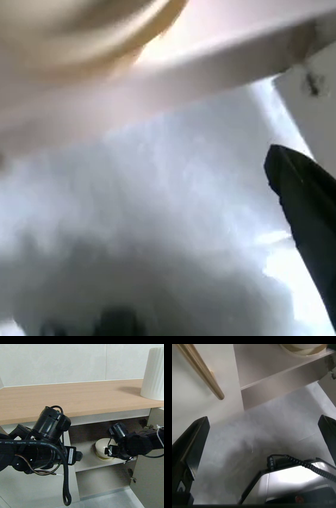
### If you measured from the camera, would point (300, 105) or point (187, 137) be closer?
point (300, 105)

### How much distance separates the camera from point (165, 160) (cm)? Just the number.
64.9

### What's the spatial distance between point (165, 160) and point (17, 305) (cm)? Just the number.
36.7

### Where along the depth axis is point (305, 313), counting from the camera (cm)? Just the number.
69.0

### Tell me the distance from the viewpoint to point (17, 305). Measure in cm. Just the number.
65.9

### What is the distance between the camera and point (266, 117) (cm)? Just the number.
65.1

